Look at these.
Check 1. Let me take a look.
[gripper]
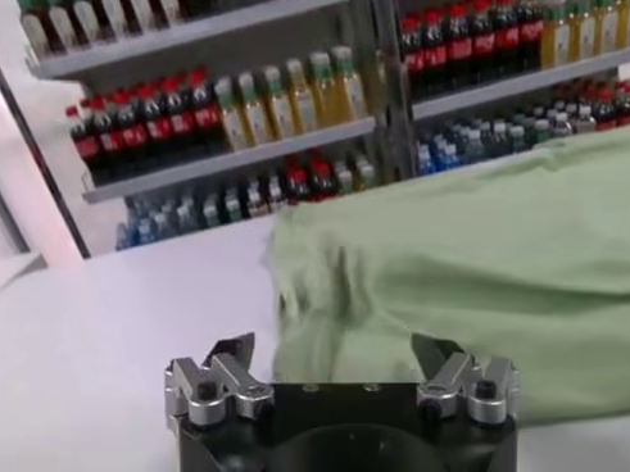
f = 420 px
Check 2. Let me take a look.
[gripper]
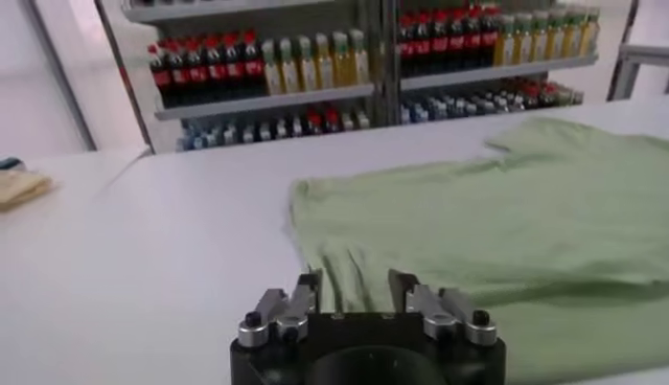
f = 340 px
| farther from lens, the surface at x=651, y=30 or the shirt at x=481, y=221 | the surface at x=651, y=30 |
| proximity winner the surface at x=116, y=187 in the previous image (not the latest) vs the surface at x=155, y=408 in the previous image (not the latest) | the surface at x=155, y=408 in the previous image (not the latest) |
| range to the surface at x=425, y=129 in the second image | 25.8 inches |
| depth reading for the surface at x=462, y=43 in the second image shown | 54.6 inches |
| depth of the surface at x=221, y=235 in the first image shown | 18.8 inches |
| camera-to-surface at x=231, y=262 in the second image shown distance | 14.3 inches |
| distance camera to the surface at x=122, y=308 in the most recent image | 12.5 inches |
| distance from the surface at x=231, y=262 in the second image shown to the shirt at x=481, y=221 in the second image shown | 11.1 inches |
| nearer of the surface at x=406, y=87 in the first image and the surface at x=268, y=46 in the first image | the surface at x=406, y=87 in the first image |
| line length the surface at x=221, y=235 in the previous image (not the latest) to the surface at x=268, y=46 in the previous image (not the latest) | 43.4 inches |
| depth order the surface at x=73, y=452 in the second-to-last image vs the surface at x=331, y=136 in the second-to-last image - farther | the surface at x=331, y=136 in the second-to-last image |
